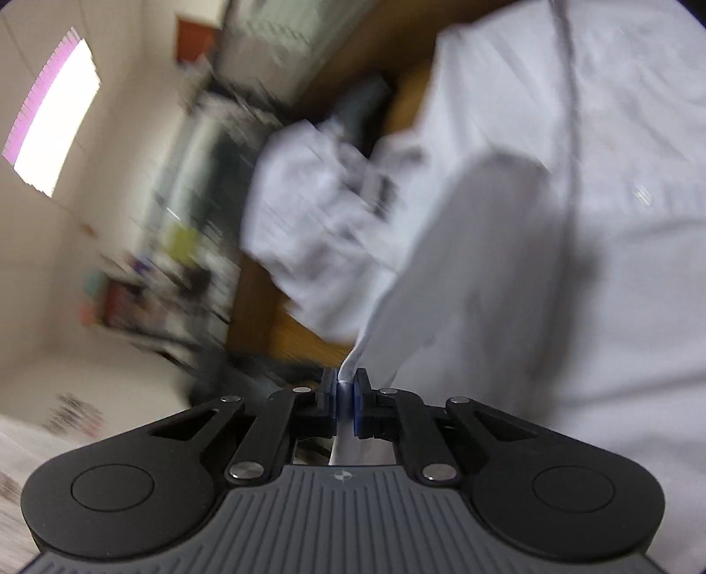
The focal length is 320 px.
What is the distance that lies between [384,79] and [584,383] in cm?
57.4

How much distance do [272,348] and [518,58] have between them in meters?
0.691

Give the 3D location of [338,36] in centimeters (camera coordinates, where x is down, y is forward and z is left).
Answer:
(-43.8, 41.6, 0.7)

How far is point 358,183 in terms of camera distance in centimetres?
48.4

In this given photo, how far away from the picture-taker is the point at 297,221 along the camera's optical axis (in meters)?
0.515

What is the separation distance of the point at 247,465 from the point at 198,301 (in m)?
0.697

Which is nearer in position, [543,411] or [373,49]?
[543,411]

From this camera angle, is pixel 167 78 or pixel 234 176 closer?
pixel 234 176

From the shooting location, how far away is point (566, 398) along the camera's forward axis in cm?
16.8

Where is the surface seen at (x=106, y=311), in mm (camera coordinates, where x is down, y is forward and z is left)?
(83, 3002, 2613)

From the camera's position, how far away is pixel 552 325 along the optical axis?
0.627 feet

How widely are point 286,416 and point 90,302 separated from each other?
403.8cm

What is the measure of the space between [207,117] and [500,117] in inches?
26.36

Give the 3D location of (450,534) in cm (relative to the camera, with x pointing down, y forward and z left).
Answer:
(3.7, 4.2, -1.7)

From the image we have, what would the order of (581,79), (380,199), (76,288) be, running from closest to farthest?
(581,79) < (380,199) < (76,288)

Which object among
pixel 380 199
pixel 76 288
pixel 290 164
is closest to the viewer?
pixel 380 199

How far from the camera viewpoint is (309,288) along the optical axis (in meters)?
0.478

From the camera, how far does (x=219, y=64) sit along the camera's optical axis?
1.782 ft

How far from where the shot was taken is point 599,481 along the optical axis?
0.144ft

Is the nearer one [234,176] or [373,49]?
[373,49]

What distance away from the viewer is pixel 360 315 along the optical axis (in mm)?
422

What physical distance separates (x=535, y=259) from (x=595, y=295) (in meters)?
0.050

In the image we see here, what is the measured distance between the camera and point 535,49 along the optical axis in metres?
0.194
